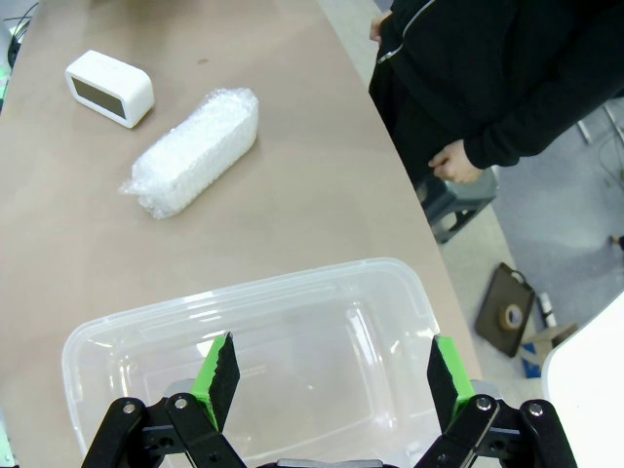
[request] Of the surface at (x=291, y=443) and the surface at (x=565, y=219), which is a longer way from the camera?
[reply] The surface at (x=565, y=219)
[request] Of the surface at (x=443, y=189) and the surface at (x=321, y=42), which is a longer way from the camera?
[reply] The surface at (x=443, y=189)
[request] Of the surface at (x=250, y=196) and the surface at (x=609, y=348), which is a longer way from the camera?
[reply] The surface at (x=609, y=348)
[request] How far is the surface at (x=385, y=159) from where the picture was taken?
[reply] 48.3 centimetres
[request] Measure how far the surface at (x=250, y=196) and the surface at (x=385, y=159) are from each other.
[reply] 19.9 centimetres
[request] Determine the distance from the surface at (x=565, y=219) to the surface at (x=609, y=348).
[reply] 171.2 centimetres
